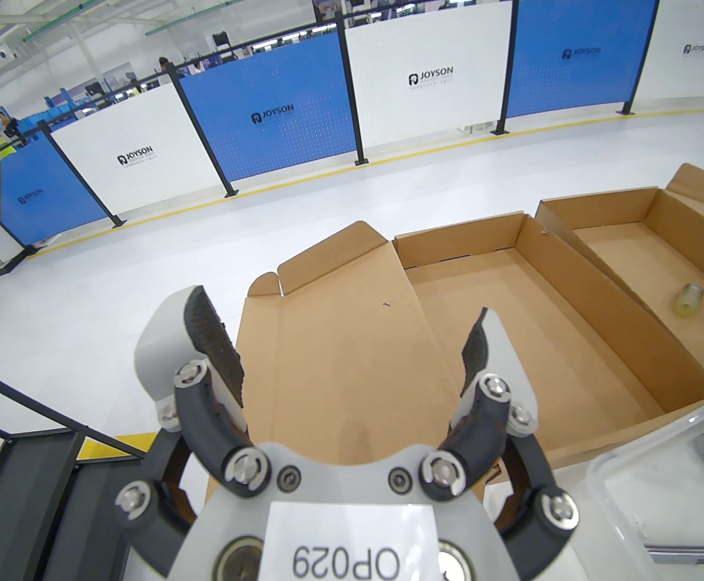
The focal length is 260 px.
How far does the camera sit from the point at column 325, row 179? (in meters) approx. 2.509 m
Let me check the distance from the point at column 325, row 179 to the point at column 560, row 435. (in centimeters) approx. 260.8 cm
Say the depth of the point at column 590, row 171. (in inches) approx. 71.7 in
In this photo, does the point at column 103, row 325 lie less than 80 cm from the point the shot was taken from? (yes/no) no
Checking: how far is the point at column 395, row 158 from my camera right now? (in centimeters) approx. 258.6 cm
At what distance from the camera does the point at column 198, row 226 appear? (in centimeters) approx. 229.6 cm
